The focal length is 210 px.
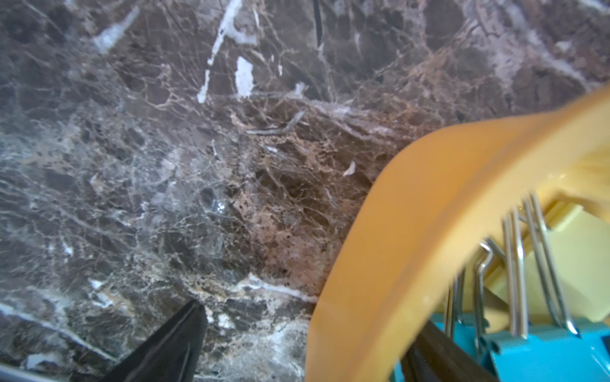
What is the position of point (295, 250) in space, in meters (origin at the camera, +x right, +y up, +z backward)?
(-0.002, -0.028, -0.107)

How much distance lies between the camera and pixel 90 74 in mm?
86

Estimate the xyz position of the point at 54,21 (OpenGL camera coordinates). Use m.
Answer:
(-0.094, 0.060, -0.081)

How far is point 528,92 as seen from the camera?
8.9 centimetres

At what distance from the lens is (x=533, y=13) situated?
8.2 centimetres

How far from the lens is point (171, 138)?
0.093 meters

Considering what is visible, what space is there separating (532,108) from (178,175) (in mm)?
156

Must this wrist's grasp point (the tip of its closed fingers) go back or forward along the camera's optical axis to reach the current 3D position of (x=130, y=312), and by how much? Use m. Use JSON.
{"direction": "forward", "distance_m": 0.021}

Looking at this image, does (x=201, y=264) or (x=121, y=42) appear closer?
(x=121, y=42)

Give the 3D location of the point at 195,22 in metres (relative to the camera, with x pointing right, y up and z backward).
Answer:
(-0.040, 0.060, -0.082)

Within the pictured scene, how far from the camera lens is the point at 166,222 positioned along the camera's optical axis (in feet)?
0.337

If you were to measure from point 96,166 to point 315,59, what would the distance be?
0.346ft

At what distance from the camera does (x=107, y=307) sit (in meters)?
0.115

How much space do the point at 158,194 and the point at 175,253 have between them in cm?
2.9

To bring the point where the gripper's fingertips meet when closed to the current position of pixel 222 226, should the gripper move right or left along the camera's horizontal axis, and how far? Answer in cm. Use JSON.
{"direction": "left", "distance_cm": 3.7}

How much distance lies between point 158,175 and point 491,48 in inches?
5.83

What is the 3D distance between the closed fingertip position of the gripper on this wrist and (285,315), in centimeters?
2.8

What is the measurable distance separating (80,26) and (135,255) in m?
0.093

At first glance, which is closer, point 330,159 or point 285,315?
point 330,159

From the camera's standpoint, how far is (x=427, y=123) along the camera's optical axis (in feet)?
0.301

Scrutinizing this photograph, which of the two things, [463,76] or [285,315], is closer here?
[463,76]

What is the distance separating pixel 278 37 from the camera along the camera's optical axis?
3.28 inches

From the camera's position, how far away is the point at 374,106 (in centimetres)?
9.0

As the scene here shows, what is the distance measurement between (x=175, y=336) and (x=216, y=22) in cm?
10.7

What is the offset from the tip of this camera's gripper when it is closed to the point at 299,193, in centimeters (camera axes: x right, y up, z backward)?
(0.0, 4.9, -0.4)
